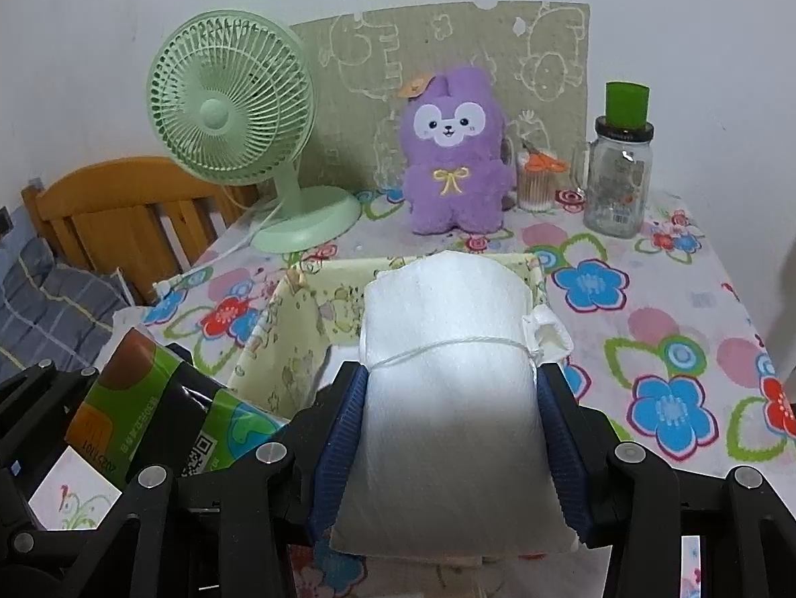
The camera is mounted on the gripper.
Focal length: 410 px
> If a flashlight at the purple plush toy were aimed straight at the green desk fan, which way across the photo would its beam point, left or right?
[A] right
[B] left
B
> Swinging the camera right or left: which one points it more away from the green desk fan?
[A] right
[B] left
A
